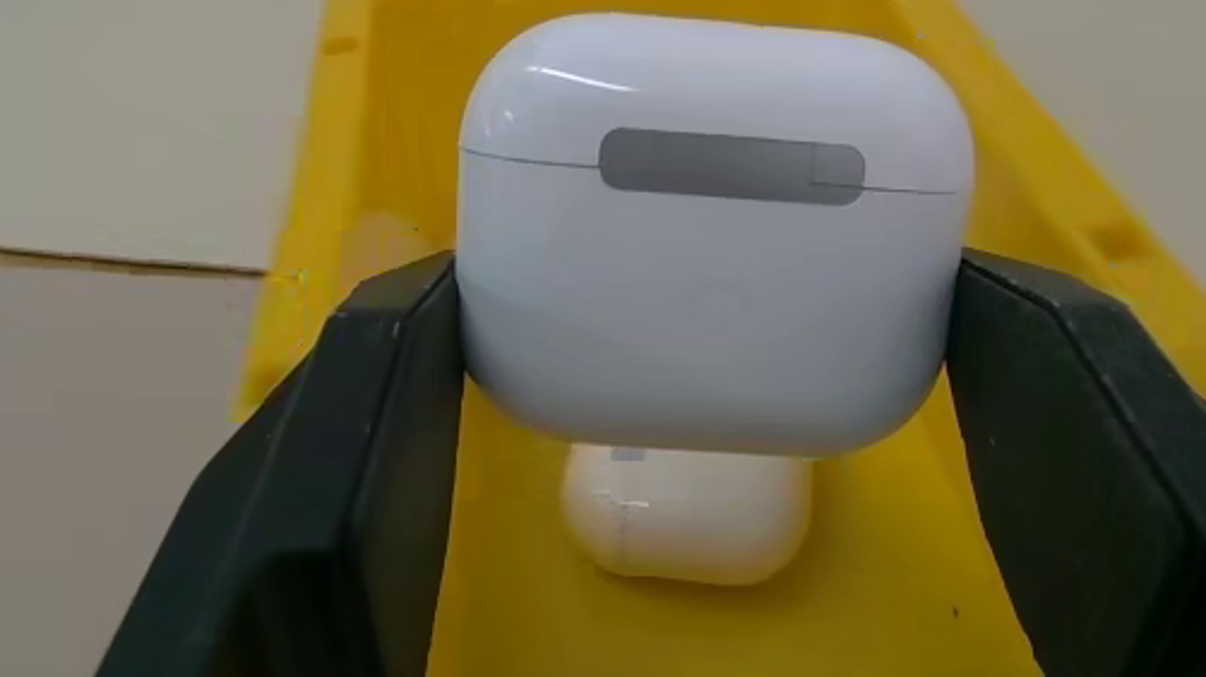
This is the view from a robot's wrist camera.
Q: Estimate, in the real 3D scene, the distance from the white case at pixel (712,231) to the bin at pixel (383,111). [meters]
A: 0.105 m.
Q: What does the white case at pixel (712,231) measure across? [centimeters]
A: 4.7 cm.
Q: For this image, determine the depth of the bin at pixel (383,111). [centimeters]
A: 17.5 cm.
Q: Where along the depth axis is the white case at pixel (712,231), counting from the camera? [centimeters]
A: 8.7 cm.
